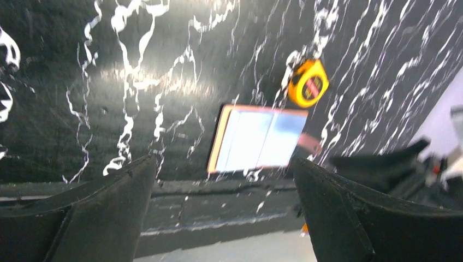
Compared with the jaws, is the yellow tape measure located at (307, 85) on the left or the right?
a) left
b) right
b) right
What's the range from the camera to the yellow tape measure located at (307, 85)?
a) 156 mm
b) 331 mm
b) 331 mm
